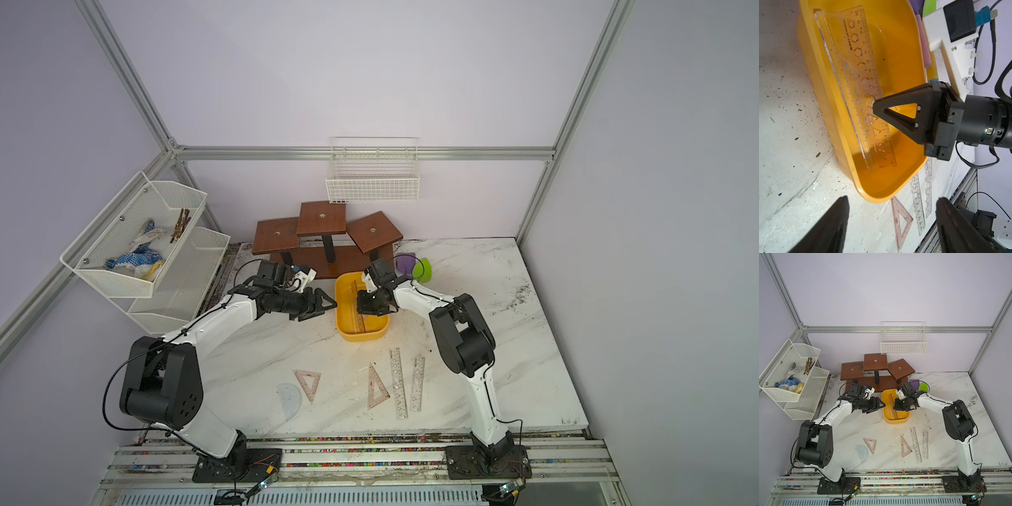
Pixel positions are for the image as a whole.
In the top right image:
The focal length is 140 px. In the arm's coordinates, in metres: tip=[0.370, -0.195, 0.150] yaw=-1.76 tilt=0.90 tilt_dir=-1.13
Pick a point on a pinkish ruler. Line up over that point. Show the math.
Pinkish ruler: pixel (862, 65)
Spot straight below the gripper: (822, 166)
Gap right in the picture ≈ 0.047 m
Gap up in the picture ≈ 0.133 m
Picture right, in the arm's axes = (cos(yaw), sin(yaw)) = (cos(-1.76), sin(-1.76)) = (-0.188, -0.982)
Picture up, in the arm's axes = (-sin(yaw), cos(yaw)) = (0.982, -0.188)
Move = gap right × picture right + gap up × picture up = 0.047 × (-0.188, -0.982) + 0.133 × (0.982, -0.188) = (0.122, -0.071) m
Goal = tip + move = (0.370, -0.195) + (0.122, -0.071) = (0.492, -0.266) m
Length of the move = √(0.122² + (-0.071)²) = 0.141 m
Already lined up (within 0.02 m)? 0.141 ≥ 0.02, so no
